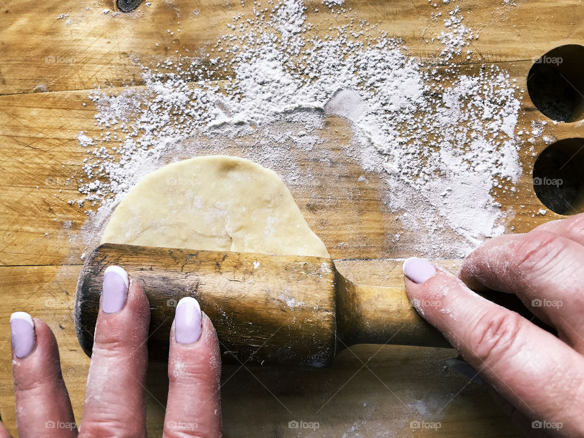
Camera distance of the rolling pin near x=259, y=304, in cm? Digits only.
=> 15.3
Need depth of the pale dough disc near x=213, y=210 from the camera. Report lengths in cm. Digits only.
=> 18.5
What's the distance from my viewpoint to pixel x=173, y=311, in cm? Digits only.
=> 15.6
